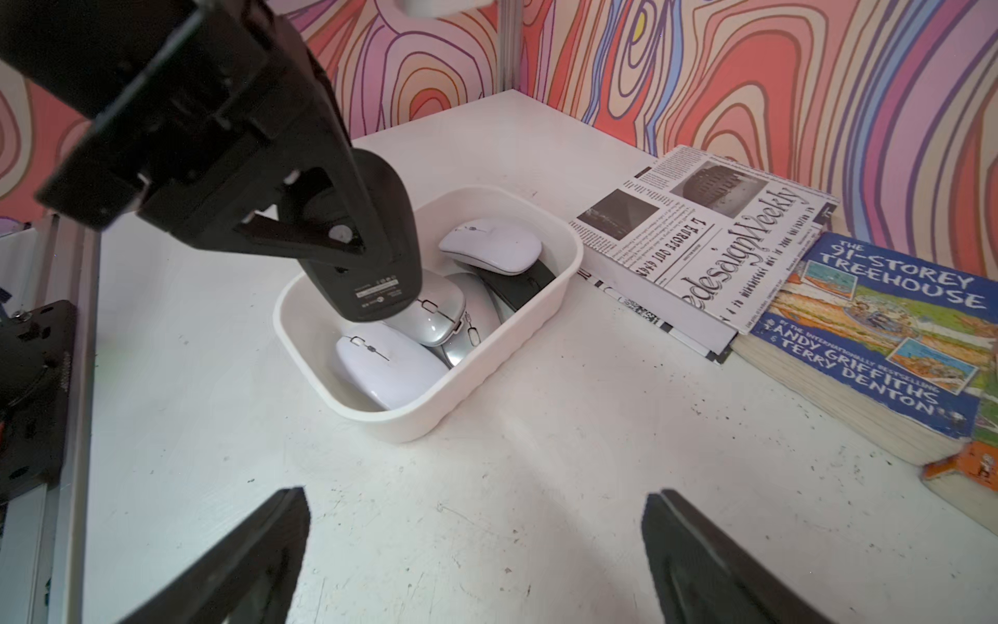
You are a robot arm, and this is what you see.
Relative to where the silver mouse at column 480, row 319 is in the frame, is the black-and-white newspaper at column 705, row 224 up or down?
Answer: up
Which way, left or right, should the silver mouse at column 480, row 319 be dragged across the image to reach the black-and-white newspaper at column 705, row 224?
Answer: right
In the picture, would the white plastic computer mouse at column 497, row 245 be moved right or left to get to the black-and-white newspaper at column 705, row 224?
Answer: right
